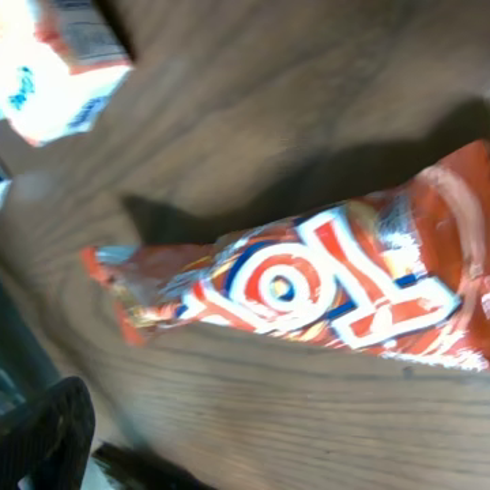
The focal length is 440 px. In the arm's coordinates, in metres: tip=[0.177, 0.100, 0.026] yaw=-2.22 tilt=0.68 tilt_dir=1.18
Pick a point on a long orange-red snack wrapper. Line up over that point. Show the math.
Long orange-red snack wrapper: pixel (387, 276)
Spot straight below the gripper: (354, 349)
Error right in the picture ≈ 0.006 m
Error up in the picture ≈ 0.025 m
Picture right, in the arm's axes = (cos(yaw), sin(yaw)) = (cos(-2.22), sin(-2.22)) = (-0.605, -0.797)
Picture up, in the arm's axes = (-sin(yaw), cos(yaw)) = (0.797, -0.605)
Move = error right × picture right + error up × picture up = 0.006 × (-0.605, -0.797) + 0.025 × (0.797, -0.605) = (0.016, -0.020) m
New position = tip + move = (0.177, 0.100) + (0.016, -0.020) = (0.193, 0.080) m
Length of the move = √(0.016² + (-0.020)²) = 0.026 m
Lined up already (within 0.02 m)? 0.026 ≥ 0.02, so no
